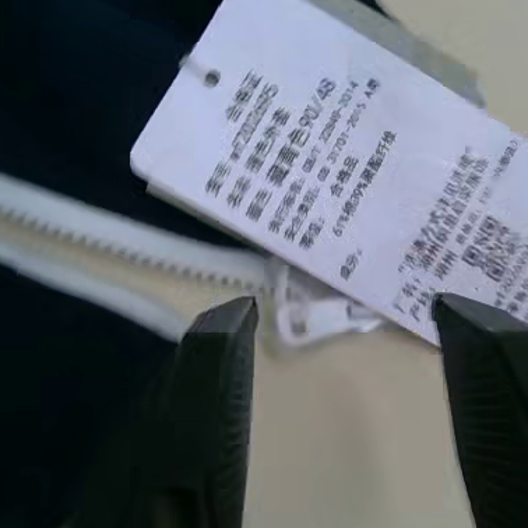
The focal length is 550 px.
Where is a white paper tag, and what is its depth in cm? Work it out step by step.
Pixel: (326, 150)
Edges: (311, 274), (432, 80)
Apparent size = √((432 − 311)² + (274 − 80)²) = 229 px
Actual size ≈ 6.1 cm
Distance = focal length × actual size / apparent size = 550 × 6.1 / 229 = 14.7 cm
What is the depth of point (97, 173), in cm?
13.6
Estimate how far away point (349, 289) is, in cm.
13.9
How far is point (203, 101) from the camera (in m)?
0.138
